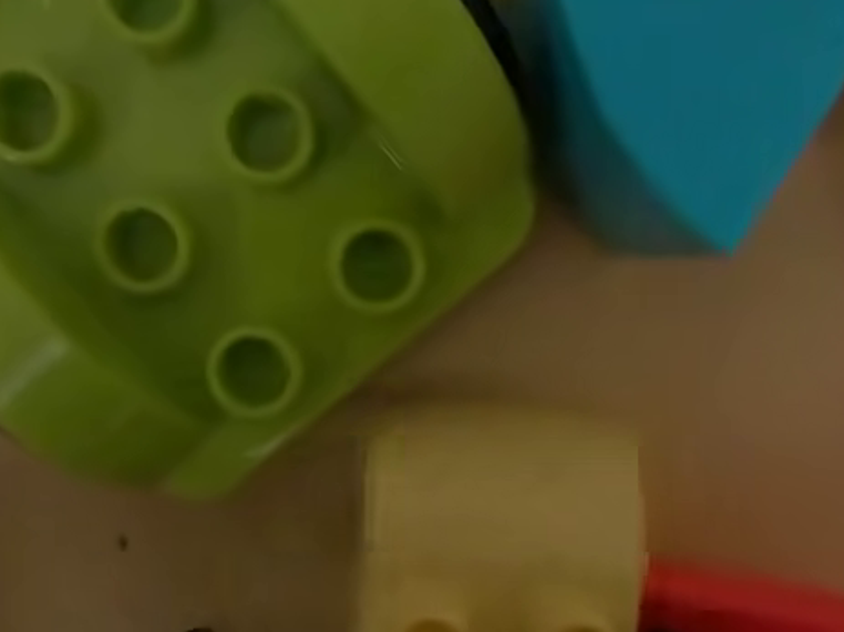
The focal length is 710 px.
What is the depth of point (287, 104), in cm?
6.8
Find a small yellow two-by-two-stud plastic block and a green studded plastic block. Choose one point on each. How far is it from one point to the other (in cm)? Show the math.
Small yellow two-by-two-stud plastic block: pixel (498, 516), depth ≈ 7.9 cm
Green studded plastic block: pixel (194, 204), depth ≈ 7.1 cm
Difference in the image plane ≈ 4.5 cm
Depth difference = 7.9 - 7.1 = 0.8 cm
Straight-line distance = √(difference in the image plane² + depth difference²) = √(4.5² + 0.8²) = 4.6 cm
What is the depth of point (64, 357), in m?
0.064
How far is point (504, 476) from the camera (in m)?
0.082
